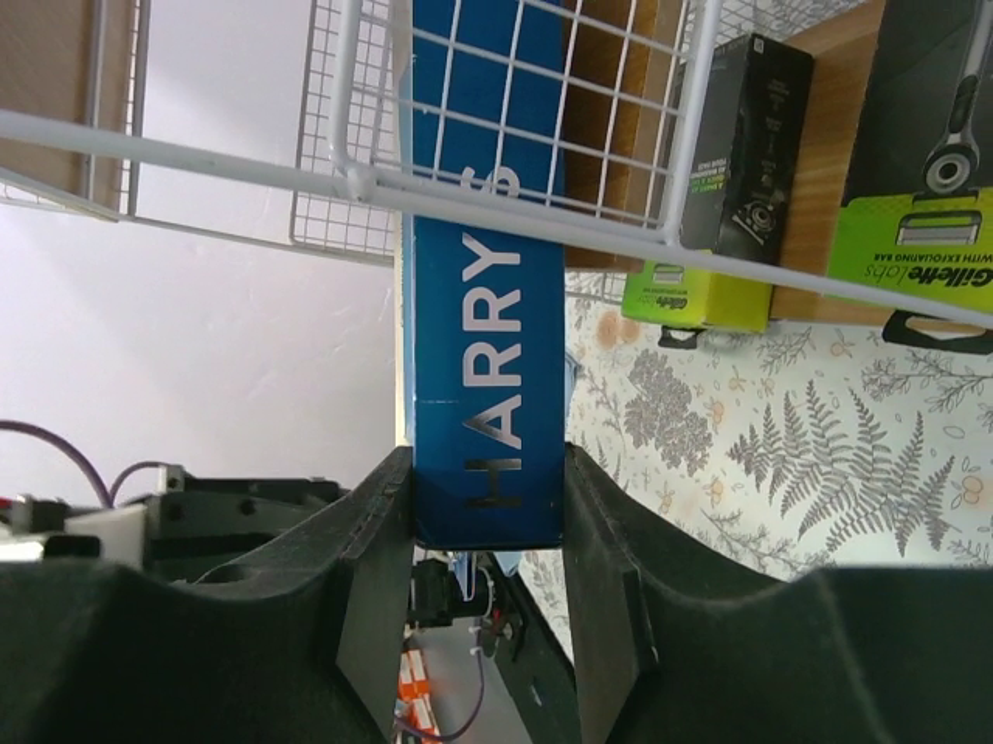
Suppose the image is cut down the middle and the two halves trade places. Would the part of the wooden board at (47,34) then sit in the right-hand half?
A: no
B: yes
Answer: B
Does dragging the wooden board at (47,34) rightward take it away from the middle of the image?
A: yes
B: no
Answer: B
